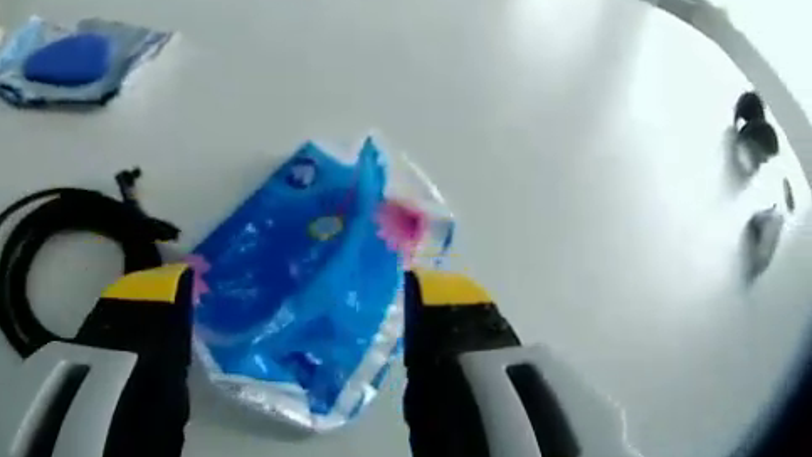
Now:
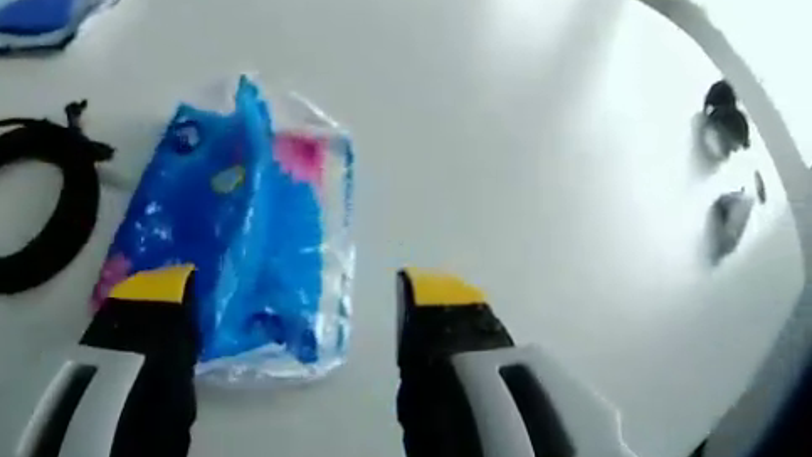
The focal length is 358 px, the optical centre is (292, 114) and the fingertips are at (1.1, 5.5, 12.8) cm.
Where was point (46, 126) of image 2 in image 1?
[97, 198]
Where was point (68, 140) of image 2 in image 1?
[124, 216]
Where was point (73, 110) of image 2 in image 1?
[125, 178]
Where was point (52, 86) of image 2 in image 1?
[96, 145]
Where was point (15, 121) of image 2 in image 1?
[63, 190]
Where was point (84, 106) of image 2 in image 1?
[137, 175]
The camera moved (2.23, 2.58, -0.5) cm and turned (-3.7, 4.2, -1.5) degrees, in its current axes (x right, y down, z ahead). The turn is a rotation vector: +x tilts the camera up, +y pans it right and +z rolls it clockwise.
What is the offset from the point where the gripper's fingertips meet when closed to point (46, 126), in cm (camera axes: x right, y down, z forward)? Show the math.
In image 1: (97, 198)
Lens distortion: too large to triangulate
Estimated depth ≈ 18.0 cm
Right of the camera ≈ -15.0 cm
Down from the camera ≈ 0.7 cm
From the fingertips = (right, down, depth) − fingertips = (-15.0, 0.7, 18.0) − (1.1, 5.5, 12.8) = (-16.1, -4.8, 5.2) cm
Between the fingers? no
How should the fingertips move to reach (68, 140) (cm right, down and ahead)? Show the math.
In image 1: (124, 216)
Lens distortion: too large to triangulate
Estimated depth ≈ 17.6 cm
Right of the camera ≈ -12.9 cm
Down from the camera ≈ 1.5 cm
From the fingertips = (right, down, depth) − fingertips = (-12.9, 1.5, 17.6) − (1.1, 5.5, 12.8) = (-14.0, -4.0, 4.8) cm
Between the fingers? no
